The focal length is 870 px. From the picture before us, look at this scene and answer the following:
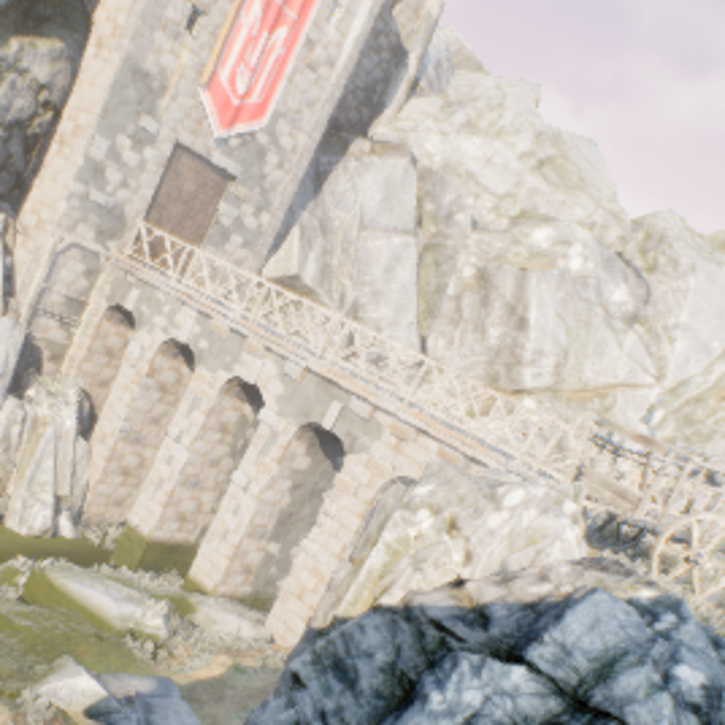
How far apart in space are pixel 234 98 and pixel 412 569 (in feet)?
74.9

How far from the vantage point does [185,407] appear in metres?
24.7

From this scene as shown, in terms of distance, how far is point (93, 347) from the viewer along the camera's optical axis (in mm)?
27801

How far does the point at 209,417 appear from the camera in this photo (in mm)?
24410

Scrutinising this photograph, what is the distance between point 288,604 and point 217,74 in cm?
1685

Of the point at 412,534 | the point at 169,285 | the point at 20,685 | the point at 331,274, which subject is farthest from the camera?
the point at 331,274

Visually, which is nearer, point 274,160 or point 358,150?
point 274,160

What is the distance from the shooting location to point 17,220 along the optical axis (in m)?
26.9

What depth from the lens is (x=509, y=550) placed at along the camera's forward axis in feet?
31.2

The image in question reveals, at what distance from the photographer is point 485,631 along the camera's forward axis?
804 cm

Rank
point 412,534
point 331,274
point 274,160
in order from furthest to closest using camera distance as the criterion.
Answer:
point 331,274
point 274,160
point 412,534

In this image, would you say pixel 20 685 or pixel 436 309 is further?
pixel 436 309

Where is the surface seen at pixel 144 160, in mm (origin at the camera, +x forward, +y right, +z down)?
(27463, -6974, -6247)

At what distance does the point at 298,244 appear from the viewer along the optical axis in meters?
34.6

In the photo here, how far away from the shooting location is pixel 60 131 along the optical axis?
26549mm

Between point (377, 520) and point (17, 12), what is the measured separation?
20.3m

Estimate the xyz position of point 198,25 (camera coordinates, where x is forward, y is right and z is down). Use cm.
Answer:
(2734, -516, -1009)

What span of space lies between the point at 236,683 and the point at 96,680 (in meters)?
3.77

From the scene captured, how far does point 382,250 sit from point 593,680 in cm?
3086

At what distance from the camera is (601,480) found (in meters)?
12.0

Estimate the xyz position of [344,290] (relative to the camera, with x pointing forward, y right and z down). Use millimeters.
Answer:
(36013, -937, -2744)

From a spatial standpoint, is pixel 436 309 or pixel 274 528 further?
pixel 436 309

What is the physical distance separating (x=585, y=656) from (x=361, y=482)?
1395 centimetres
